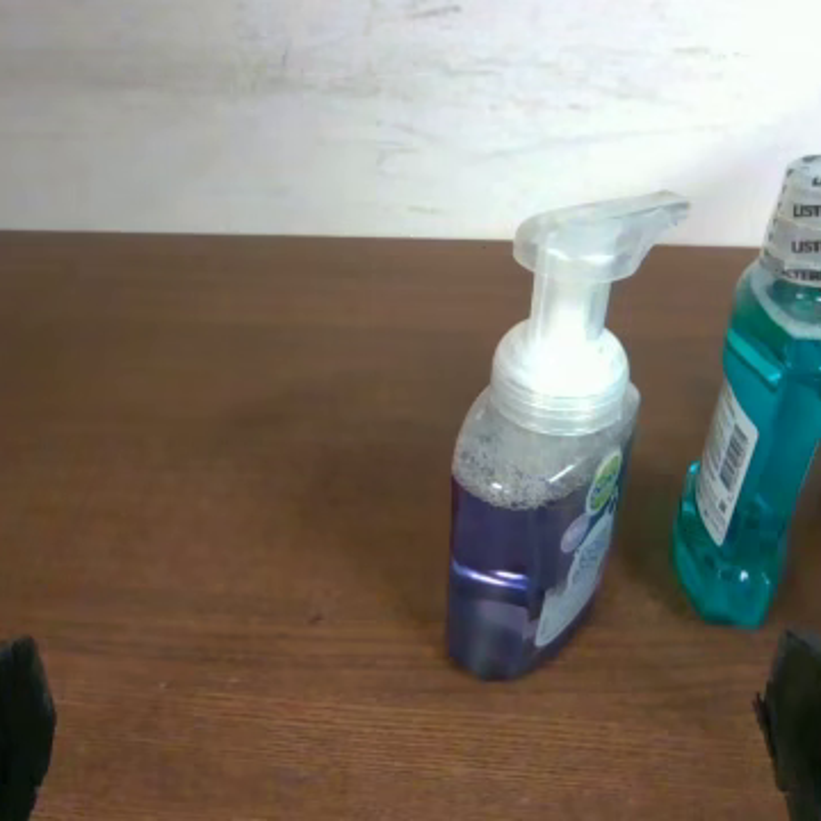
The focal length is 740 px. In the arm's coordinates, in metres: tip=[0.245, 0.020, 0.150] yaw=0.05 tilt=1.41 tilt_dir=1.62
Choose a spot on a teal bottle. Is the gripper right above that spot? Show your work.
Teal bottle: pixel (794, 329)
Spot straight below the gripper: below the image
Gap right in the image ≈ 0.119 m
Gap up in the image ≈ 0.147 m
Image right, in the arm's axes = (cos(yaw), sin(yaw)) = (cos(0.05), sin(0.05)) = (0.999, 0.050)
Image up, in the arm's axes = (-sin(yaw), cos(yaw)) = (-0.050, 0.999)
Move = gap right · image right + gap up · image up = 0.119 · (0.999, 0.050) + 0.147 · (-0.050, 0.999) = (0.112, 0.153) m
Goal = tip + move = (0.245, 0.020) + (0.112, 0.153) = (0.357, 0.173) m
Distance to move = √(0.112² + 0.153²) = 0.190 m
Lined up (within 0.02 m)? 0.190 ≥ 0.02, so no
